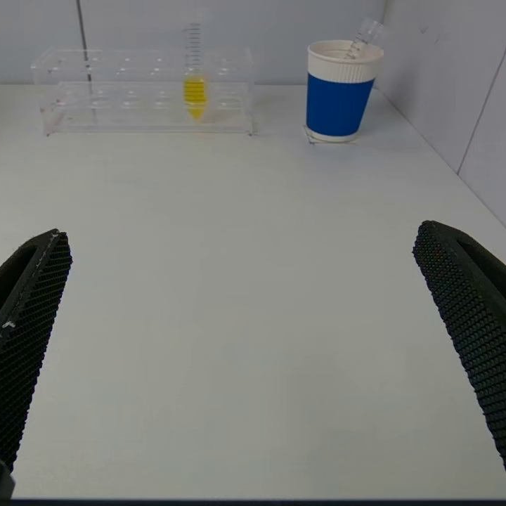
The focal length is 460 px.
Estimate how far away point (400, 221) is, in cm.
38.6
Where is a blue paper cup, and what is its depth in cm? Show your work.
Pixel: (339, 76)
Edges: (343, 141), (346, 40)
Apparent size = sqrt((346 - 343)**2 + (141 - 40)**2) = 101 px
Real size ~ 10.8 cm
Depth = focal length * real size / apparent size = 460 * 10.8 / 101 = 49.2 cm
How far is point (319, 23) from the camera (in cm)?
61.2
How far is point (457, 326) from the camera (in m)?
0.103
